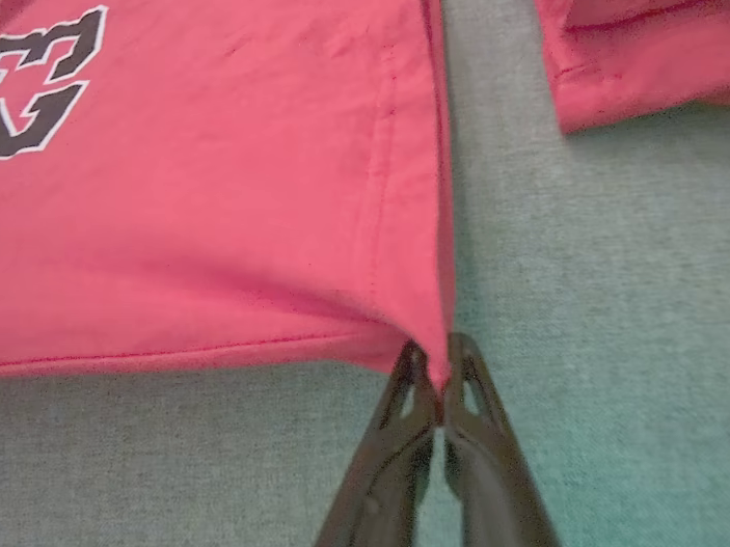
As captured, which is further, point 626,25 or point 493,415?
point 626,25

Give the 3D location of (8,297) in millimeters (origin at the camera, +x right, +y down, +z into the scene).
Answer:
(-109, 8, 171)

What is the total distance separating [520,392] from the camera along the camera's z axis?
0.437ft

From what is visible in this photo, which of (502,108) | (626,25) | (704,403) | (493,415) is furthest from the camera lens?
(502,108)

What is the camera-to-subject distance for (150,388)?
165 millimetres

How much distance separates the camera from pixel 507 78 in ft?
0.57

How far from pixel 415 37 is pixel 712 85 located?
9.1cm

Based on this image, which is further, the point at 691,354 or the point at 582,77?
the point at 582,77

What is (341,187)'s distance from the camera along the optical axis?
0.15 meters

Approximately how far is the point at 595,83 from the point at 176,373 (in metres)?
0.15

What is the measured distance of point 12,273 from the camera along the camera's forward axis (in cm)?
17.7

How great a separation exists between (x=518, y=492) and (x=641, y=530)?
0.252 ft

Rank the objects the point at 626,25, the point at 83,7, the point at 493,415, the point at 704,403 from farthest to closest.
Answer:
the point at 83,7
the point at 626,25
the point at 704,403
the point at 493,415

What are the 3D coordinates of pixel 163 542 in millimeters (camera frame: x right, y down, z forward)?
(-57, 77, 149)

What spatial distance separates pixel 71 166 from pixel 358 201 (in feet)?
0.39

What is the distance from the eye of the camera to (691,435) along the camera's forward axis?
11.7cm

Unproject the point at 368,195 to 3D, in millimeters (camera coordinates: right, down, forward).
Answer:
(1, -21, 139)

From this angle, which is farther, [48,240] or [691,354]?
[48,240]

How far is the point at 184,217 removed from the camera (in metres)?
0.16

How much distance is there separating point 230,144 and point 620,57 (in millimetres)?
124

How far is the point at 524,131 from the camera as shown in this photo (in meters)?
0.16

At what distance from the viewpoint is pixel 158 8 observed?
0.23 meters

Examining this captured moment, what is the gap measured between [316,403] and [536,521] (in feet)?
0.31
